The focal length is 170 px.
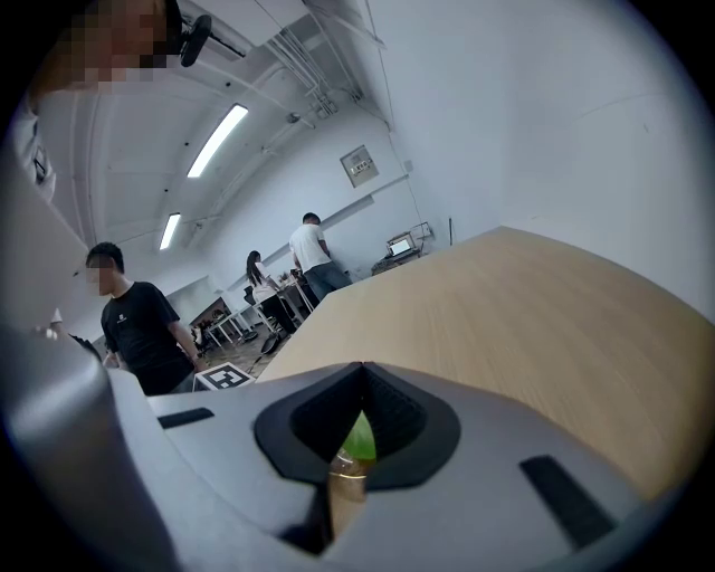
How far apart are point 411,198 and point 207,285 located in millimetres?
6339

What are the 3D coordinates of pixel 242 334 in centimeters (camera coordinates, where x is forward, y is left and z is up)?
(415.9, 334.2, -146.5)

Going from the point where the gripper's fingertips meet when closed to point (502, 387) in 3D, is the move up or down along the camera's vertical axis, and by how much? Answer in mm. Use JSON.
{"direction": "down", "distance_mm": 84}

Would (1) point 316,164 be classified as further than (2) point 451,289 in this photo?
Yes

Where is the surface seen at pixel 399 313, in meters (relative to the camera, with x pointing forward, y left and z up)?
(0.460, -0.110, -0.084)

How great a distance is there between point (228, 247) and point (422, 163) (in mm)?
4635

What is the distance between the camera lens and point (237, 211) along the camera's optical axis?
320.1cm

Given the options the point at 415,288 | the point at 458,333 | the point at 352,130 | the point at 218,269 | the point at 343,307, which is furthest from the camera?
the point at 218,269

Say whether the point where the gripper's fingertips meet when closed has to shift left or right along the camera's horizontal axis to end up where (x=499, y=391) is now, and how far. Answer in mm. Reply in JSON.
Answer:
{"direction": "right", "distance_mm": 189}

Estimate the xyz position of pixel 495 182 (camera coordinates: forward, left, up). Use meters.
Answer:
(0.545, -0.582, 0.434)

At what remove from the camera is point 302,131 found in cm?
227.9

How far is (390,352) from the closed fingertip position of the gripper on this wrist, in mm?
260

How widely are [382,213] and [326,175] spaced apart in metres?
1.163

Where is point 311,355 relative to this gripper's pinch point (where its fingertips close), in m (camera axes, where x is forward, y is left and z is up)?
(0.361, 0.138, -0.162)

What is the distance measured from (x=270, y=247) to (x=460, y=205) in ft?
11.669

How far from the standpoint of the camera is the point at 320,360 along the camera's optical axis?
0.427 meters

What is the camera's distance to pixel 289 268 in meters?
3.556

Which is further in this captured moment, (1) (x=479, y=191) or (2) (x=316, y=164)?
(2) (x=316, y=164)

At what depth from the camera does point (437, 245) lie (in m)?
2.576

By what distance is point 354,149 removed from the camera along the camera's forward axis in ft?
7.496

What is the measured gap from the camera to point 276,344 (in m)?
2.728

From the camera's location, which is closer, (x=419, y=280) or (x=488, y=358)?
(x=488, y=358)

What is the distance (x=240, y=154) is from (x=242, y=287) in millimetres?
3290

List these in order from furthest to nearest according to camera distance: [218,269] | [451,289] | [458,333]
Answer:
[218,269], [451,289], [458,333]

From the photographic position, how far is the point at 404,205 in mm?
2515

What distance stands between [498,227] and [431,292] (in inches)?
21.88

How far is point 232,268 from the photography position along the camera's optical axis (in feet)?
12.961
